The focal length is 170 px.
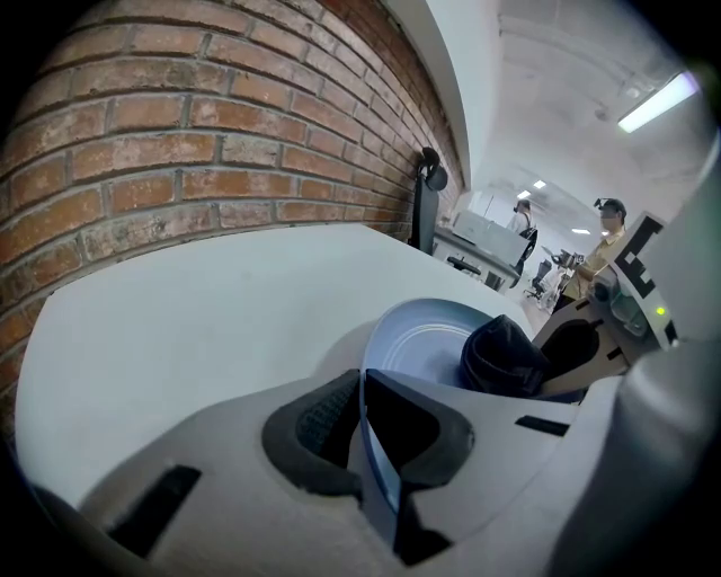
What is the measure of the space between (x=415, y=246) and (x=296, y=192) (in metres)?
0.539

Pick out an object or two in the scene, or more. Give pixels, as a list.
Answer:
- brick wall (169, 148)

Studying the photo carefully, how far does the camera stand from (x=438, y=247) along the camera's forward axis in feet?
3.818

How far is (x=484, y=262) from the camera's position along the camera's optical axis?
0.989 metres

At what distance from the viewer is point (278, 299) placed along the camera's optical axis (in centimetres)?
18.5

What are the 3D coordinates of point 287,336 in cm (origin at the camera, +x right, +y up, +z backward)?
(-6.8, -4.5, -14.9)

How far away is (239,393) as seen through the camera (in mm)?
95

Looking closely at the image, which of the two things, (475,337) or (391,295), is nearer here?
(475,337)

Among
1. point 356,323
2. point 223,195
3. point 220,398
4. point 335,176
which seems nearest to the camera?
point 220,398

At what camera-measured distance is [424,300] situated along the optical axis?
0.195 meters

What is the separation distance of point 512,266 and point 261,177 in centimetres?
160.4

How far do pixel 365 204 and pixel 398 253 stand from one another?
27.1 centimetres

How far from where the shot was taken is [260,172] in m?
0.264

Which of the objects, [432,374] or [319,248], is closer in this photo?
[432,374]

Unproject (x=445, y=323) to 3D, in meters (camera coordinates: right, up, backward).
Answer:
(0.111, -0.047, -0.206)

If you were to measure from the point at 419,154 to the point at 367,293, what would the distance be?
0.864 metres

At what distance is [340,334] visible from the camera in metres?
0.170

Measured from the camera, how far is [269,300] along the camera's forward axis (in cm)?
17.9
